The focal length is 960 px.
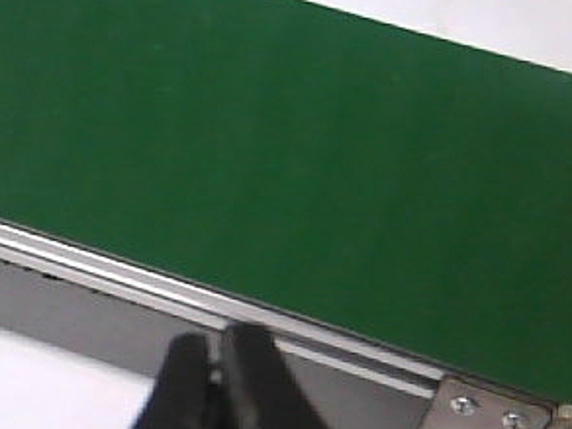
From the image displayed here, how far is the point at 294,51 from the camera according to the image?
1.246 ft

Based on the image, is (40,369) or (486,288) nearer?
(486,288)

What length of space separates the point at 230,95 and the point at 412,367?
12.2 centimetres

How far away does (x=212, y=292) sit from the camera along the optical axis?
0.310 m

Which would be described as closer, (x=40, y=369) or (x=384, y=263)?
(x=384, y=263)

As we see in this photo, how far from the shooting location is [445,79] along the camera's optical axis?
15.01 inches

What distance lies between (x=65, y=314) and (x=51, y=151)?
60 millimetres

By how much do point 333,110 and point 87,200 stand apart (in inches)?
3.97

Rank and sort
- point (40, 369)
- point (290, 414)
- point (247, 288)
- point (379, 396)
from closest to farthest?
1. point (290, 414)
2. point (247, 288)
3. point (379, 396)
4. point (40, 369)

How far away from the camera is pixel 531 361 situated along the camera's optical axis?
31.1 centimetres

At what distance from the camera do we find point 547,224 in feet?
1.134

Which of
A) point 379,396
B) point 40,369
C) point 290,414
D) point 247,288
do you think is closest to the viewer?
point 290,414

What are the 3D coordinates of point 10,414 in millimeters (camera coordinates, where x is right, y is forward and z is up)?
(-99, 348, -72)

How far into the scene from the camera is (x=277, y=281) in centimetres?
31.4

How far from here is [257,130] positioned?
35.3cm

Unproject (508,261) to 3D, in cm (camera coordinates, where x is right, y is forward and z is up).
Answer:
(7.4, 33.3, -1.5)

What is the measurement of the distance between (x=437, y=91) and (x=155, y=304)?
0.141m

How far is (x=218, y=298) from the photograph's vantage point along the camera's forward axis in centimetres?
31.0

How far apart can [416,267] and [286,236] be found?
0.044m

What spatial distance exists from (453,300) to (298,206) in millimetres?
59

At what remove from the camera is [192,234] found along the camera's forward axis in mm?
320

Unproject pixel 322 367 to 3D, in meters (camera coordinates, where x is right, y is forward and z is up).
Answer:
(0.012, 0.328, -0.050)

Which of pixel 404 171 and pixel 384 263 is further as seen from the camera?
pixel 404 171
